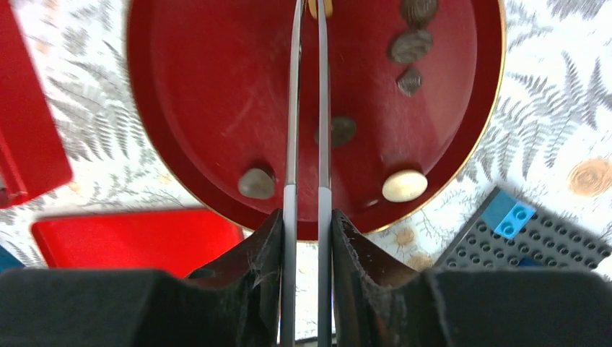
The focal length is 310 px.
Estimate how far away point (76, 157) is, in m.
0.33
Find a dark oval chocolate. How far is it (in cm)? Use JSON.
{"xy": [411, 46], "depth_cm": 24.2}
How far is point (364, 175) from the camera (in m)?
0.30
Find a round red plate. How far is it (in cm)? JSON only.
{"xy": [209, 46], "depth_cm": 27.0}
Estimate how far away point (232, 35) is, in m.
0.27
